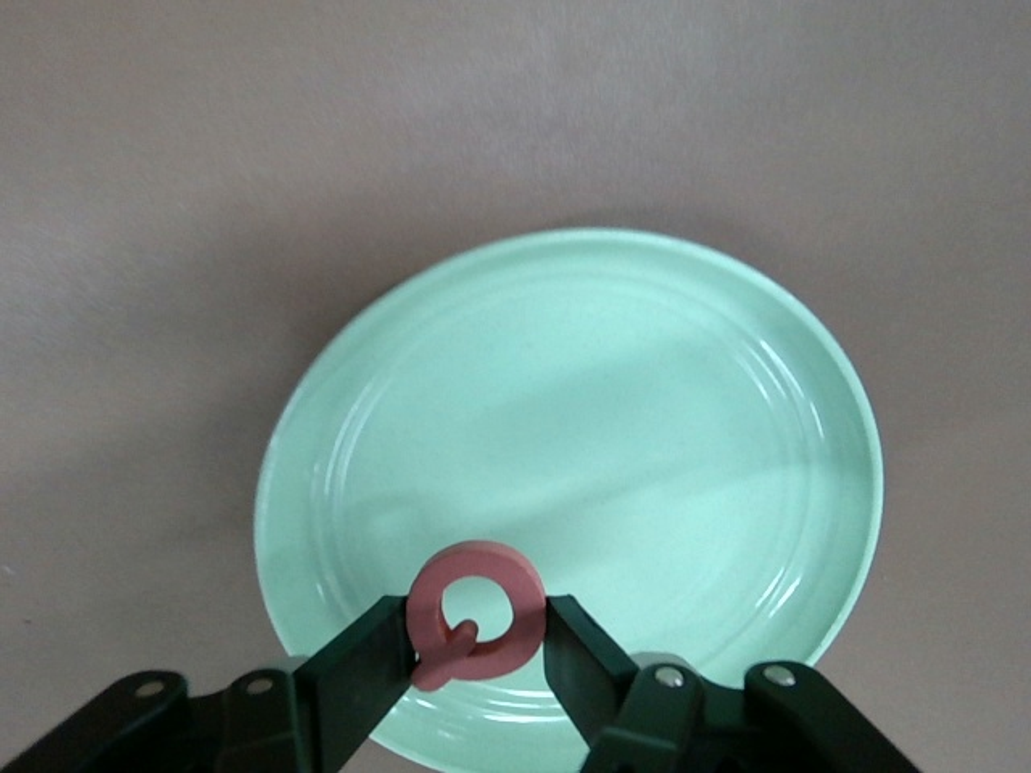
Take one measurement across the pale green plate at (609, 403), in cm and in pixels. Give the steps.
True span ~ 18.4 cm
Edges: (275, 429), (881, 471)
Apparent span = sqrt((881 - 275)**2 + (471 - 429)**2) = 607 px
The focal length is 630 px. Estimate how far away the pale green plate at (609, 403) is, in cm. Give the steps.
Distance from the camera = focal length * true span / apparent span = 630 * 18.4 / 607 = 19.1 cm
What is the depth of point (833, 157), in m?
0.189
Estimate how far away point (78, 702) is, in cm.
23.0
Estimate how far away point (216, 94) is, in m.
0.171
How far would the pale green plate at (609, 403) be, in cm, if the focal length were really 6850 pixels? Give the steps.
Distance from the camera = focal length * true span / apparent span = 6850 * 18.4 / 607 = 207.6 cm
